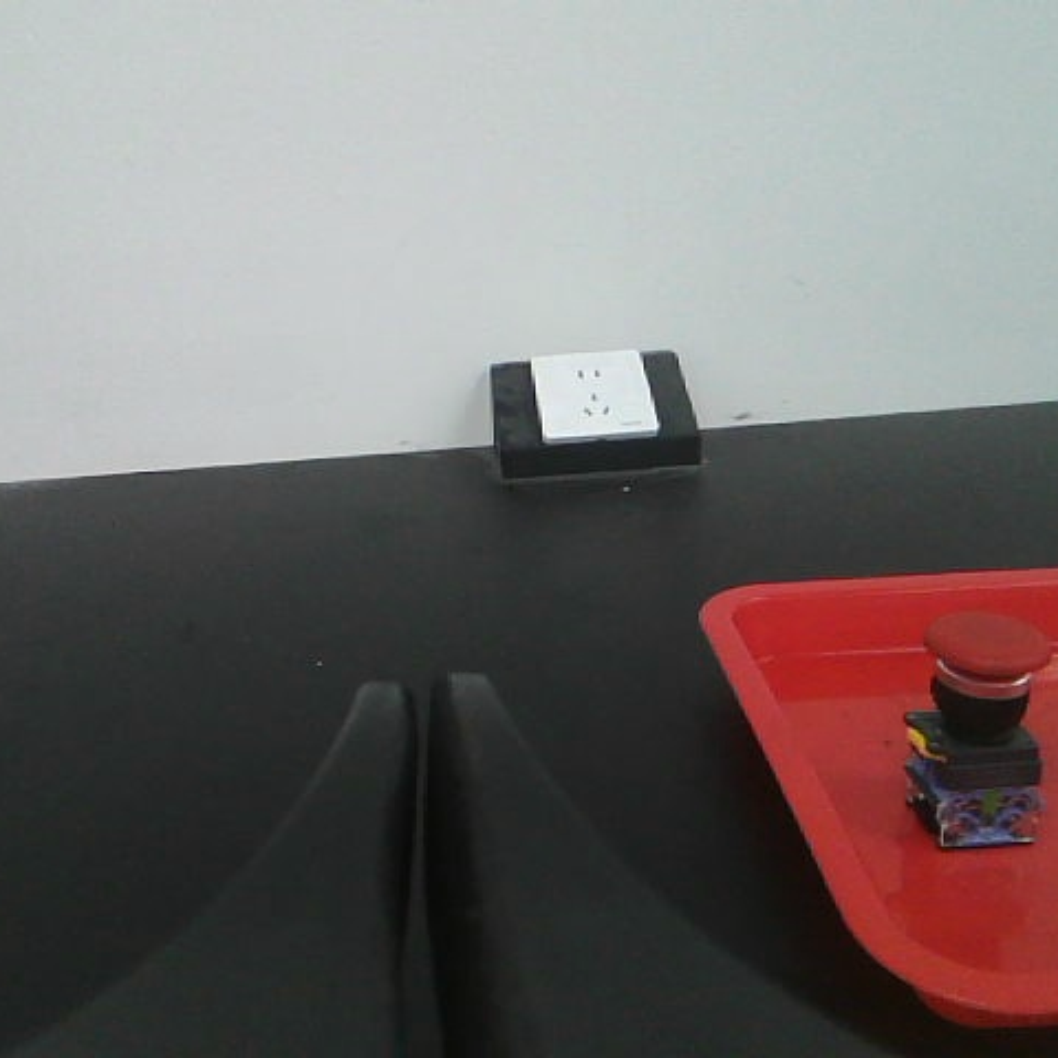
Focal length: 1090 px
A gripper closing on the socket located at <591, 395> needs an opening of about nine centimetres.
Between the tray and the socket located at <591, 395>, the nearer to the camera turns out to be the tray.
